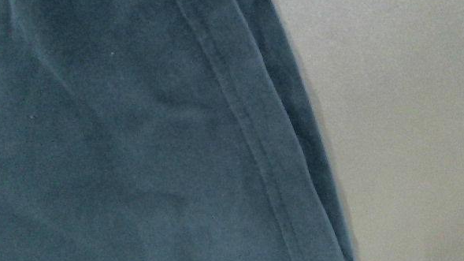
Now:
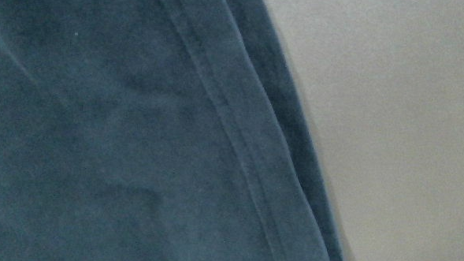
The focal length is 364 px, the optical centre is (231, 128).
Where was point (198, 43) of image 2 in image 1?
[223, 63]
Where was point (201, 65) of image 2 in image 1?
[225, 82]
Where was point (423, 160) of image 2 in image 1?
[427, 170]
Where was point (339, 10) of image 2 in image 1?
[350, 35]
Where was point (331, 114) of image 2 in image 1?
[343, 128]
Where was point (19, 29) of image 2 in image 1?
[61, 49]
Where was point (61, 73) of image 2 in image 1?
[98, 89]
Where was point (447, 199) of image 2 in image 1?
[449, 206]
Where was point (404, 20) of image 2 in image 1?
[409, 44]
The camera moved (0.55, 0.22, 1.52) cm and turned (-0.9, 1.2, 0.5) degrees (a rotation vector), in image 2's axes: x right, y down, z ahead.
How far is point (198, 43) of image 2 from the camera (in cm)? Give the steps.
Same point in image 1: (223, 63)
Lens distortion: small
Without the rotation = (223, 63) rotated by (0.9, -1.2, -0.5) degrees = (215, 57)
Disparity in x = 215 - 198 = 17 px
Pixels from centre = 215 - 231 = -16 px
Depth = (focal length * move right - pixels from centre * move ahead) / disparity = (364 * 0.55 - (-16) * 1.52) / 17 = (200.2 - (-24.32)) / 17 = 224.52 / 17 = 13.2 cm
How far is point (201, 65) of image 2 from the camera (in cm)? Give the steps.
Same point in image 1: (225, 82)
Lens distortion: small
Without the rotation = (225, 82) rotated by (0.9, -1.2, -0.5) degrees = (217, 76)
Disparity in x = 217 - 201 = 16 px
Pixels from centre = 217 - 231 = -14 px
Depth = (focal length * move right - pixels from centre * move ahead) / disparity = (364 * 0.55 - (-14) * 1.52) / 16 = (200.2 - (-21.28)) / 16 = 221.48 / 16 = 13.8 cm
